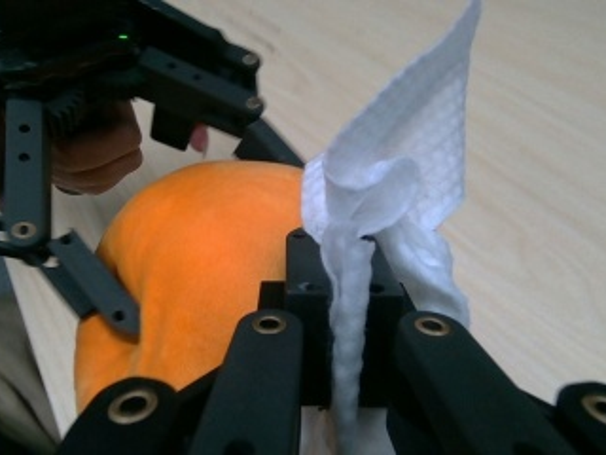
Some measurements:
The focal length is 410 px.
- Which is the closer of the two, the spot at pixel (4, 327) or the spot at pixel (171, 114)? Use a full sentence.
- Comparing how far the spot at pixel (4, 327) and the spot at pixel (171, 114) are from the camera, the nearer is the spot at pixel (171, 114).
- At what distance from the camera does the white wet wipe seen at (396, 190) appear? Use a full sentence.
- The white wet wipe seen at (396, 190) sits 0.095 m from the camera.
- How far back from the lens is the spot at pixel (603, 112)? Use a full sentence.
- The spot at pixel (603, 112) has a depth from the camera of 0.310 m.
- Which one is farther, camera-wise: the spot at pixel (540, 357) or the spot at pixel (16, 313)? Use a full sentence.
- Of the spot at pixel (540, 357) and the spot at pixel (16, 313), the one sitting further away is the spot at pixel (16, 313).
